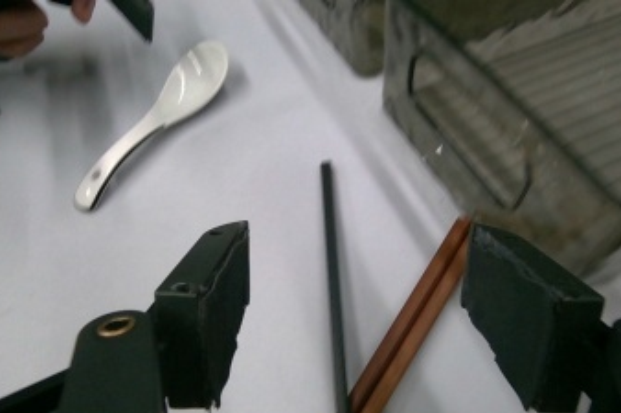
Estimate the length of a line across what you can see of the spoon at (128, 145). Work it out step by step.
Physical size ≈ 13.2 cm
Opposite edges: (76, 198), (225, 49)
Size in pixels = √((225 - 76)² + (198 - 49)²) = 211 px
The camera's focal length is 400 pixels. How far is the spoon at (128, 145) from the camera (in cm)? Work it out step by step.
Depth = focal length × physical size / size in pixels = 400 × 13.2 / 211 = 25.0 cm
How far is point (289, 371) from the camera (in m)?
0.17
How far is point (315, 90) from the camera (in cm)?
26.4
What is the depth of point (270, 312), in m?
0.18
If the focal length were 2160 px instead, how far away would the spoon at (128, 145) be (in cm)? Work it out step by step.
Depth = focal length × physical size / size in pixels = 2160 × 13.2 / 211 = 135.1 cm
